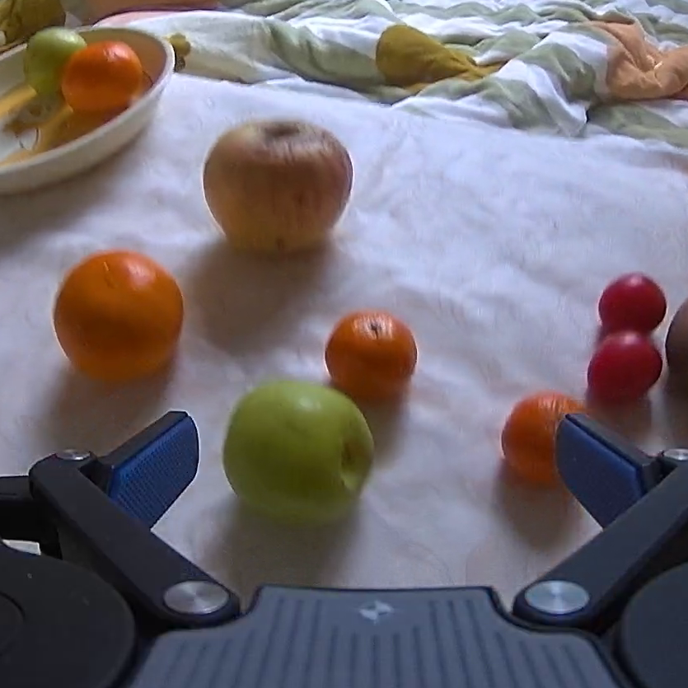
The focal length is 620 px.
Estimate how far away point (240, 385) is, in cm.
24.9
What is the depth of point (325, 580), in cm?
19.4
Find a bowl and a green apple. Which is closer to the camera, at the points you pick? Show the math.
Bowl: pixel (6, 167), depth ≈ 29.9 cm
Green apple: pixel (299, 446), depth ≈ 18.7 cm
Compare the depths: 18.7 < 29.9
Answer: green apple
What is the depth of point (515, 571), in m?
0.195
